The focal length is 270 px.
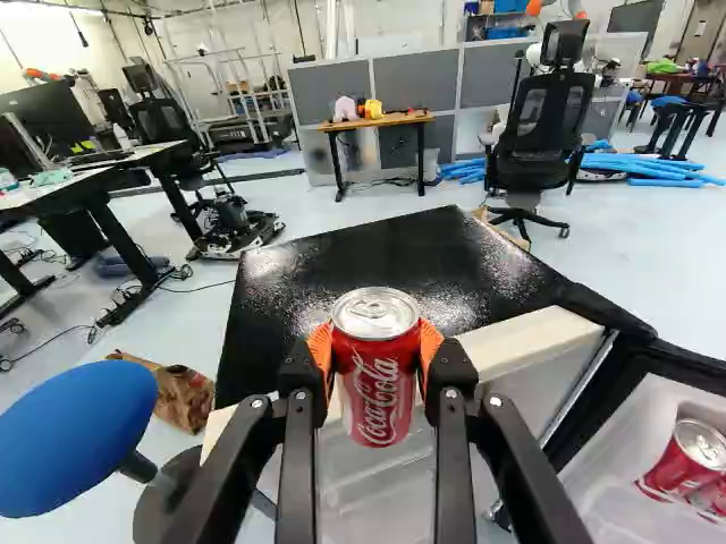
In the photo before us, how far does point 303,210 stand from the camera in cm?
275.4

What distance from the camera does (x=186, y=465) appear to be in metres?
0.86

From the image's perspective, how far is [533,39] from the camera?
7.954 feet

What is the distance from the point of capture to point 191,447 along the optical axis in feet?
3.30

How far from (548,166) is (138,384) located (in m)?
2.15

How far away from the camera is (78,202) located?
128.3 centimetres

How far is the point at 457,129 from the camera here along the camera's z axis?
289.1 cm

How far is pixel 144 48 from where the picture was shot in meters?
5.45

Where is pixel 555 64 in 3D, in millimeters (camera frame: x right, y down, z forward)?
(890, -1091, 1307)

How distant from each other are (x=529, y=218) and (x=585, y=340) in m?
1.94

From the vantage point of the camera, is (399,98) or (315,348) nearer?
(315,348)

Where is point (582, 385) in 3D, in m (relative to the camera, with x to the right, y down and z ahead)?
(0.290, 0.142, 0.374)

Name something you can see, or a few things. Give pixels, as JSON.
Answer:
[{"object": "red can", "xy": [380, 380]}]

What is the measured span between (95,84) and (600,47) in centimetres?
861.9

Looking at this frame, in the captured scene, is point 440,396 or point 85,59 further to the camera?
point 85,59

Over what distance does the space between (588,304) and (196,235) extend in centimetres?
255.1

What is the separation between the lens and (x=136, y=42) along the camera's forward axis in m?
5.43

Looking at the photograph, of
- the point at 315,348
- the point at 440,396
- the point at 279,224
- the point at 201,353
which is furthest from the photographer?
the point at 279,224
